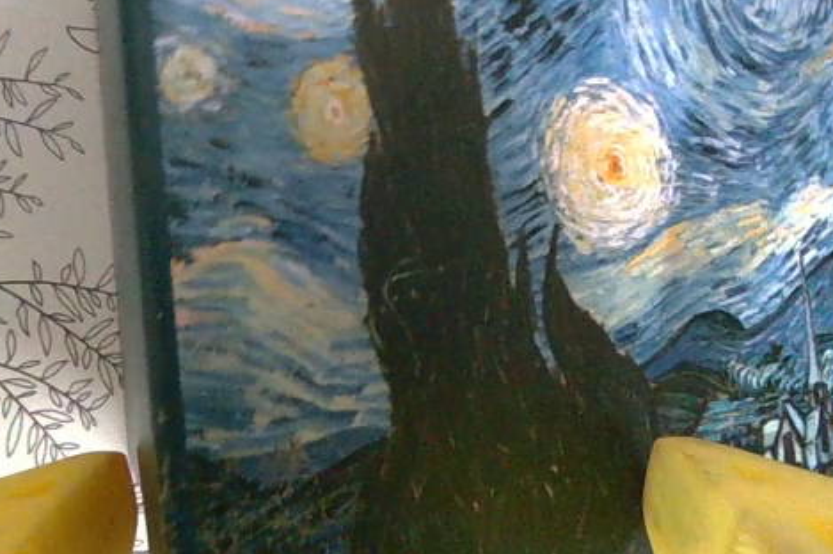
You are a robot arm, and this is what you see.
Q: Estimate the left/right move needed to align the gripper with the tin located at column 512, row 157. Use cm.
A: right: 1.5 cm
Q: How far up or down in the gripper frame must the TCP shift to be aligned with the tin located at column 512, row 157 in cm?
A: up: 4.2 cm
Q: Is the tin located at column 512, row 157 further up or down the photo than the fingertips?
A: up
